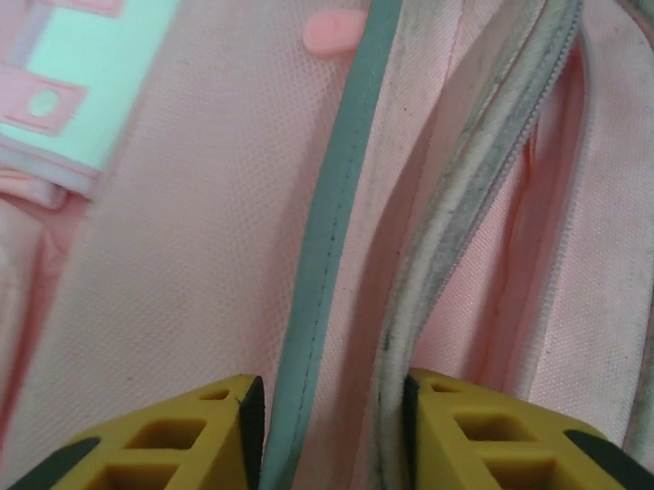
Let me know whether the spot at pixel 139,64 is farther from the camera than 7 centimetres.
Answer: yes
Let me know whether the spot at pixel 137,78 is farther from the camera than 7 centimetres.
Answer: yes
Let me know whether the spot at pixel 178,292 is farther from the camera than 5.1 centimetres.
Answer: yes
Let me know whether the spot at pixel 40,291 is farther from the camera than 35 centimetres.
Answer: no
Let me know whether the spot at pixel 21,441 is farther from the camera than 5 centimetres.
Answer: yes
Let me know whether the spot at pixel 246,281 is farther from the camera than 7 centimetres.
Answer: yes
